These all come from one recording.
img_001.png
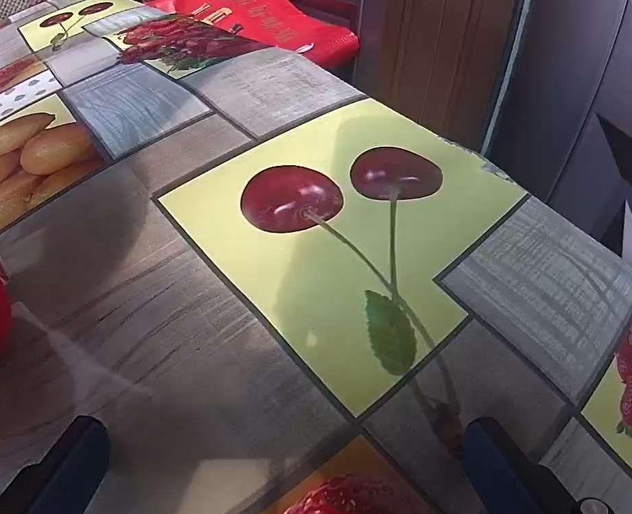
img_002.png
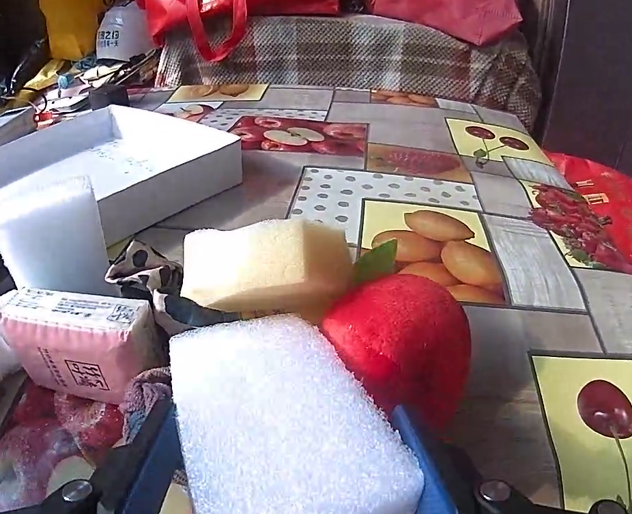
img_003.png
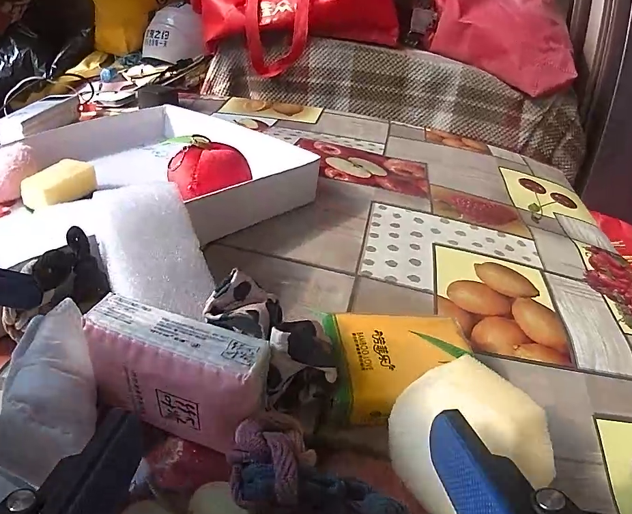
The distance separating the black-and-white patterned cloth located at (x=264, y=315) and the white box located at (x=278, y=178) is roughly 7.0 inches.
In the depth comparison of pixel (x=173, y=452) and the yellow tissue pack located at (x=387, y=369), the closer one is pixel (x=173, y=452).
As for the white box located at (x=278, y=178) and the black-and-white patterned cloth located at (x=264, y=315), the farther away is the white box.
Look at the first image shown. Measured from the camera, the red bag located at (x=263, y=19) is 21.8 inches away.
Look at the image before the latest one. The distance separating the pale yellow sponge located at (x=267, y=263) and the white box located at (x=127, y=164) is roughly 13.3 inches.
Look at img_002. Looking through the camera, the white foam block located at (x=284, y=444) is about 3.8 inches away.
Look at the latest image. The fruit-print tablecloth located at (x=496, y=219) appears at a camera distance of 15.6 inches.
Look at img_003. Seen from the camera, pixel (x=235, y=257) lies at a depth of 11.3 inches.
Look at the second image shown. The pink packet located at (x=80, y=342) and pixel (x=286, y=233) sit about 3.8 inches from each other.
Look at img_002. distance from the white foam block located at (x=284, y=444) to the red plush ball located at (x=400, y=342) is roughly 2.3 inches
